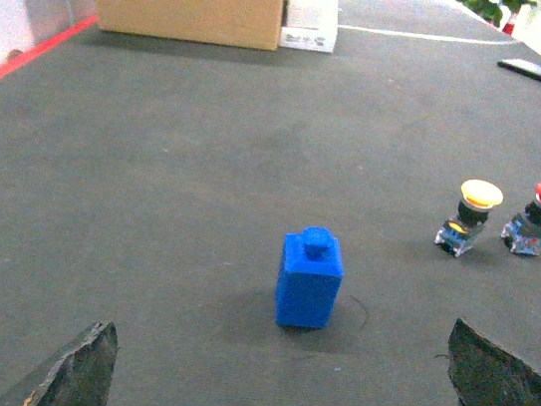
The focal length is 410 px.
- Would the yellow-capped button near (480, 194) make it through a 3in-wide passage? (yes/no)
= yes
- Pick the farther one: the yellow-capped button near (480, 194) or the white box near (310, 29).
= white box
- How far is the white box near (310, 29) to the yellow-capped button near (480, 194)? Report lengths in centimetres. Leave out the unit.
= 79
